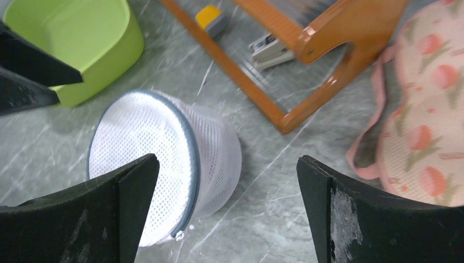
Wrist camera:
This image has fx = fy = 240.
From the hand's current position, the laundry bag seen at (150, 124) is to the left.
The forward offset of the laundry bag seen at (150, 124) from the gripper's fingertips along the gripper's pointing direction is 3 in.
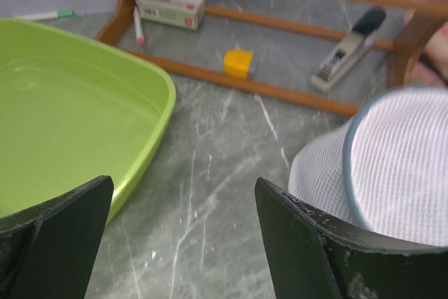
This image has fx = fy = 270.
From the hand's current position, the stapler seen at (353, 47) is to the right.
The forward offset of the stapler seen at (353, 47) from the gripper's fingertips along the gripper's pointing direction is 11 in.
